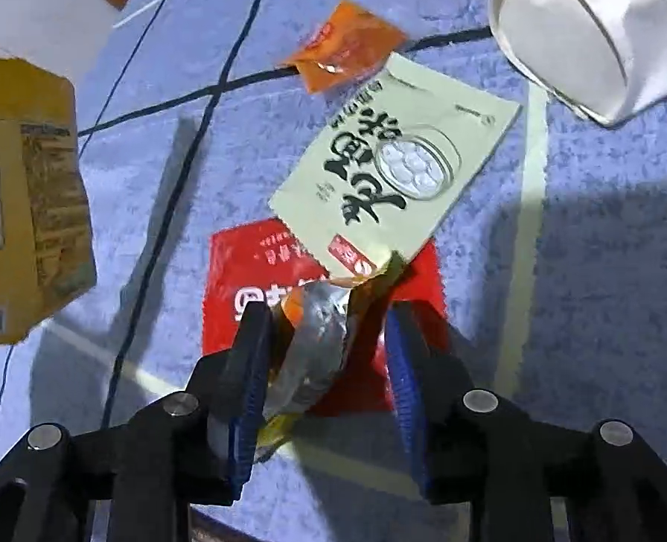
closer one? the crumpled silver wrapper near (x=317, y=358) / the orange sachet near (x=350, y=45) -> the crumpled silver wrapper
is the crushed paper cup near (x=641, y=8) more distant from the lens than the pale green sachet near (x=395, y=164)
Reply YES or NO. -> NO
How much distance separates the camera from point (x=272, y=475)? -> about 13.8 centimetres
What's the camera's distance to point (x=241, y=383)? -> about 8.9 centimetres
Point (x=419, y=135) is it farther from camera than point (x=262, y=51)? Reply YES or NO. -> NO
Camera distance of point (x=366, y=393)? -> about 13.1 centimetres
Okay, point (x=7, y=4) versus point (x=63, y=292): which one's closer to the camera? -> point (x=63, y=292)
